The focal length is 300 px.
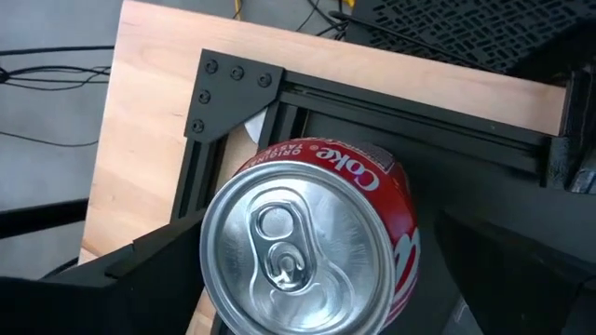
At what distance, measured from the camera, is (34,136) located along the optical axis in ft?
4.892

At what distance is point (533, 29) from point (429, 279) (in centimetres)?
38.2

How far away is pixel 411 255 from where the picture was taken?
86 mm

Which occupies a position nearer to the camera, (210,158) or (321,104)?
(321,104)

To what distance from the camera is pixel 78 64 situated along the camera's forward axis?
1.359 m

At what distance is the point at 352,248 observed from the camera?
77 millimetres

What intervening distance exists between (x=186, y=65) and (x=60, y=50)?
160.1 centimetres

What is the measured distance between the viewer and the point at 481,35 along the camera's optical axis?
0.402m

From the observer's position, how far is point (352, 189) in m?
0.076

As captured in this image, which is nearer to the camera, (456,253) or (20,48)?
(456,253)

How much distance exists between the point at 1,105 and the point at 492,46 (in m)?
2.153

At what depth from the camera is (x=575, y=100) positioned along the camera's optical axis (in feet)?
0.456

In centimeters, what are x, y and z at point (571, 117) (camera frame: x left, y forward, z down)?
(-12.6, 13.9, -2.5)

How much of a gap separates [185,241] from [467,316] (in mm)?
176

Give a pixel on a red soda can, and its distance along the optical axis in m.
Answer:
[307,251], 0.078 m

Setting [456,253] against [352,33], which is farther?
[352,33]

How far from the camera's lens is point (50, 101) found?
1.434 meters

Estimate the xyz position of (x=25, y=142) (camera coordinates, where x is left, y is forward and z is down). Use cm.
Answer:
(140.5, 152.1, -14.0)
